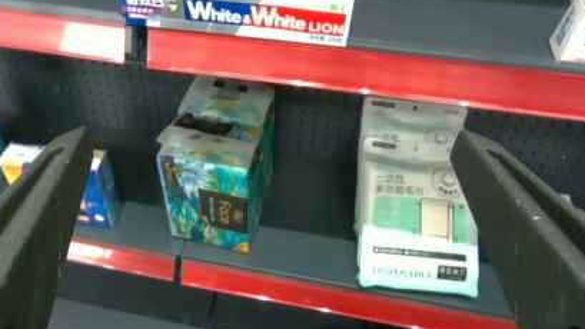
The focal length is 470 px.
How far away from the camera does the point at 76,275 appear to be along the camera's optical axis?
1046mm

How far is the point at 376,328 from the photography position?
3.424 ft

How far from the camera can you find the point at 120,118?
908 millimetres

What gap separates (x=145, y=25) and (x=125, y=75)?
42.5 centimetres

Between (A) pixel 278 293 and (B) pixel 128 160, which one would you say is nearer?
(A) pixel 278 293

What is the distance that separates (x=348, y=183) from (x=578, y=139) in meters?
0.387

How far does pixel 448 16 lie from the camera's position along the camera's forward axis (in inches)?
19.86

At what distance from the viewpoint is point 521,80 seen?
0.445 meters

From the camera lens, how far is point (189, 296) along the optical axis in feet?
3.431

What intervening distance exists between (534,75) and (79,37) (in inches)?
17.12

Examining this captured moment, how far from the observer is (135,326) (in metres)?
0.973

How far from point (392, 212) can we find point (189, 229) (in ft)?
1.019

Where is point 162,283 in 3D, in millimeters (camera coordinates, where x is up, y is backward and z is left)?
(-277, -1059, 300)

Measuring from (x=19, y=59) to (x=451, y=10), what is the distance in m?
0.771

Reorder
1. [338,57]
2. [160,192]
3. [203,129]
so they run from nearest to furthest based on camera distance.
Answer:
1. [338,57]
2. [203,129]
3. [160,192]

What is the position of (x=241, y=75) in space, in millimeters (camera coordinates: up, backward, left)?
(88, -463, 51)

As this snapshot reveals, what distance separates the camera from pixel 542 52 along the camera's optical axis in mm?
460

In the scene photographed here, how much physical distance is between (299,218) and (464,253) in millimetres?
256

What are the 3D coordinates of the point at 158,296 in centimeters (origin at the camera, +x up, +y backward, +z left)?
(-30.0, -103.6, 30.4)

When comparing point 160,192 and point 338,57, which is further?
point 160,192

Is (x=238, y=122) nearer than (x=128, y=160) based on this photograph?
Yes

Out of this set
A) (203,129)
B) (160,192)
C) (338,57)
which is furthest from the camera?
(160,192)

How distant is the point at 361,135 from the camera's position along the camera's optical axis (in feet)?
2.591
